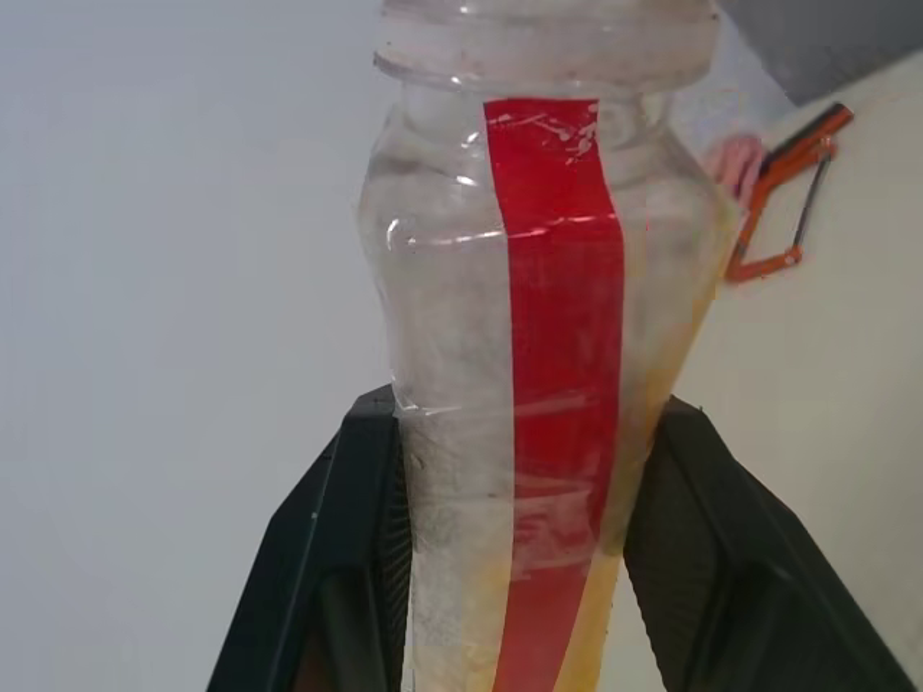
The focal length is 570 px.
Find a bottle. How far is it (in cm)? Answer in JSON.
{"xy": [545, 237], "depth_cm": 6.1}
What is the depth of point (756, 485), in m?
0.067
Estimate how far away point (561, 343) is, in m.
0.065
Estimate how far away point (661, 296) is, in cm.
6.5
